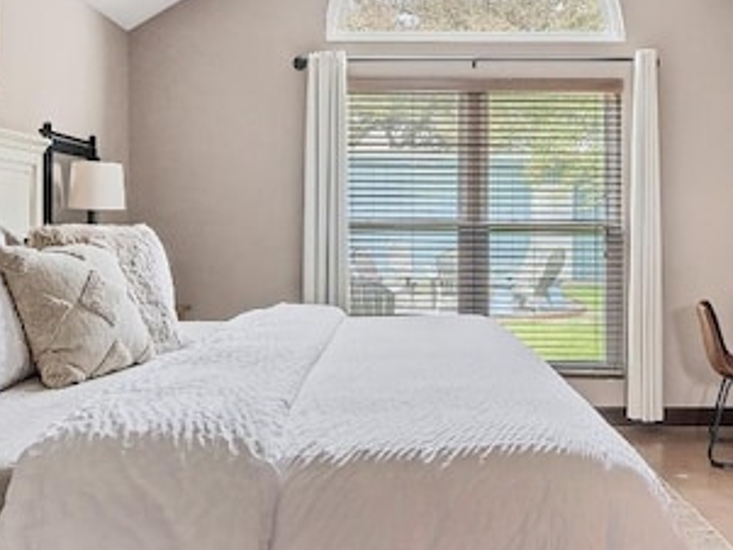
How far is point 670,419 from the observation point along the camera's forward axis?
461 cm

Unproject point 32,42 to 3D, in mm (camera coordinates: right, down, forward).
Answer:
(-1455, -1022, 3487)

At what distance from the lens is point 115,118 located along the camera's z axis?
4.43m

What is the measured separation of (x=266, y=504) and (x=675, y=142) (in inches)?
152

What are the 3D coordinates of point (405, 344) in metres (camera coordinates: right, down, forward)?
(0.12, 0.21, 2.48)

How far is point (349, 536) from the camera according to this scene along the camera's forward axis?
138 centimetres

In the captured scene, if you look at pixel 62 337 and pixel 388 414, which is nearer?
pixel 388 414

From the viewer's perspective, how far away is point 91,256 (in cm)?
242

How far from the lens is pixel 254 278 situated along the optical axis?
15.3ft

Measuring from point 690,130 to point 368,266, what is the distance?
2020mm

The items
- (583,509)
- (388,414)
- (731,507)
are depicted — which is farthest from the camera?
(731,507)

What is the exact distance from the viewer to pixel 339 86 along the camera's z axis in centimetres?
446

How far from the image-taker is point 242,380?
6.16 feet

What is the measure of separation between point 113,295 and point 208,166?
2450mm

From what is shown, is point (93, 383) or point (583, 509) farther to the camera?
point (93, 383)

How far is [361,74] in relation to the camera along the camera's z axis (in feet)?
15.0

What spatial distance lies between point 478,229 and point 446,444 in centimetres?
327

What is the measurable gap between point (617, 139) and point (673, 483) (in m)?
1.95

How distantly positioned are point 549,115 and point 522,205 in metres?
0.55

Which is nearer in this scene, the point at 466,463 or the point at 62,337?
the point at 466,463

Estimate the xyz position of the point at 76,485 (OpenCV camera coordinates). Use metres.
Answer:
(-0.49, 0.35, 1.40)

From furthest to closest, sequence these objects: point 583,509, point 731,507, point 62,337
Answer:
point 731,507
point 62,337
point 583,509

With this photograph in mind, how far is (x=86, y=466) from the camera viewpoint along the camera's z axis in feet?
4.64
